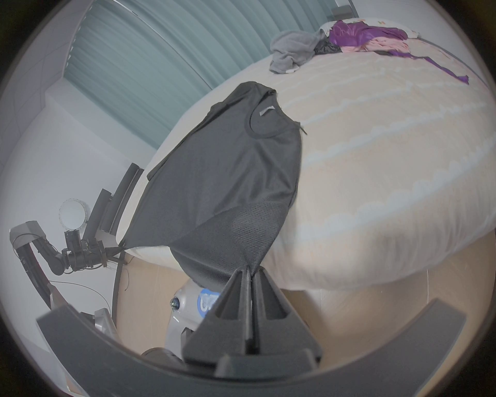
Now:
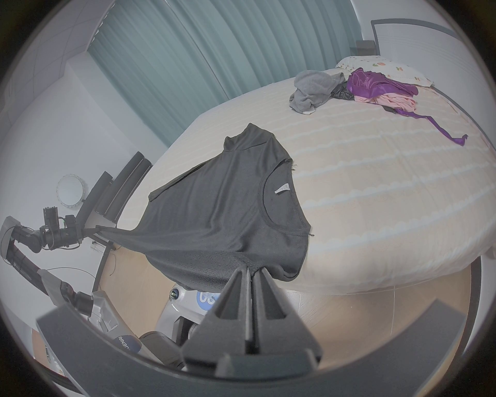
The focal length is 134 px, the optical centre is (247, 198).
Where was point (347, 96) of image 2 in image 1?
[332, 49]
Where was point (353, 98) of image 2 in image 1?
[339, 50]
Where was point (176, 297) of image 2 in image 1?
[177, 307]
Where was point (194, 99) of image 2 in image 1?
[177, 98]
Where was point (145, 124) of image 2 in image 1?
[134, 134]
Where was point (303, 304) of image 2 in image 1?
[325, 296]
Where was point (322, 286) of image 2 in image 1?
[356, 287]
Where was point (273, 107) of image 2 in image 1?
[254, 79]
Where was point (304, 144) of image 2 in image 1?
[293, 95]
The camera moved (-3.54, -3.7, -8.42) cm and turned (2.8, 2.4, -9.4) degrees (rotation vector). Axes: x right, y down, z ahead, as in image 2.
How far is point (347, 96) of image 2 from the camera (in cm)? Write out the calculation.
In image 1: (332, 49)
Lens distortion: too large to triangulate
Estimated depth ~ 36.3 cm
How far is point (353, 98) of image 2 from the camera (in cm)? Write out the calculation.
In image 1: (339, 50)
Lens distortion: too large to triangulate
Estimated depth ~ 35.0 cm
